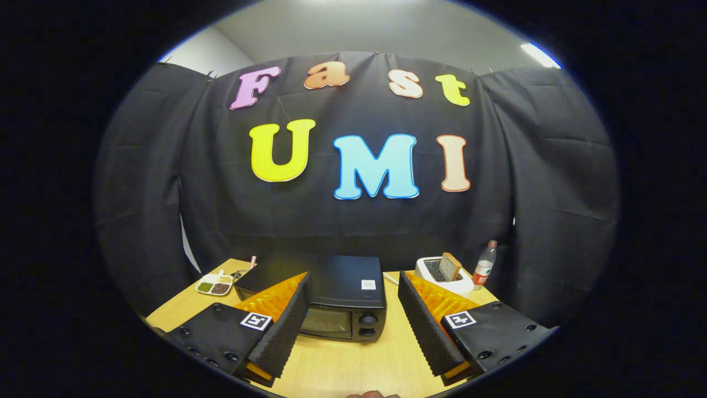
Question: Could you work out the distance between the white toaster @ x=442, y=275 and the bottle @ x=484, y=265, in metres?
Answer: 0.212 m

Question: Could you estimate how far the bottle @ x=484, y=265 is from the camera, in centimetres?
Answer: 46.5 cm

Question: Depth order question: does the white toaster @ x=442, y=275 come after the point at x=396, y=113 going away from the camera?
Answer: no

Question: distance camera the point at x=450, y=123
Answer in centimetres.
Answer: 65.9 cm

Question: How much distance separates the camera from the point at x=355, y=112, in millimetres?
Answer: 645 mm

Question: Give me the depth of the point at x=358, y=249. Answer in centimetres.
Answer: 70.4 cm

